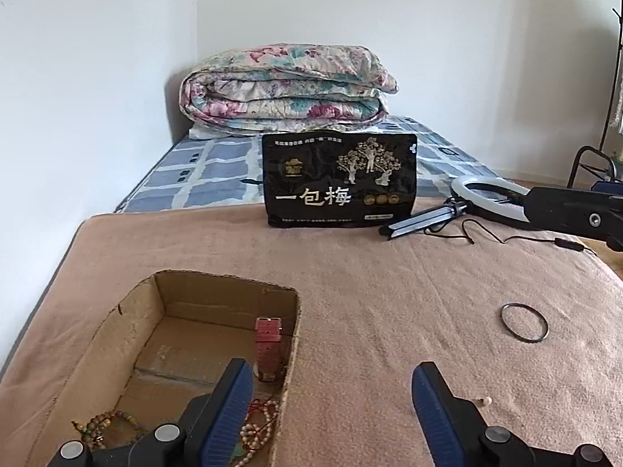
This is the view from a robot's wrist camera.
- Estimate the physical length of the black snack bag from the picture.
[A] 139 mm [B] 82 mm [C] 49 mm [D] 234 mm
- D
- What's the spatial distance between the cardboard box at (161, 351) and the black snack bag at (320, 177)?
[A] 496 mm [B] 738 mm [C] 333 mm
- C
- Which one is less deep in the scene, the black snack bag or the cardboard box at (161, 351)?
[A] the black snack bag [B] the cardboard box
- B
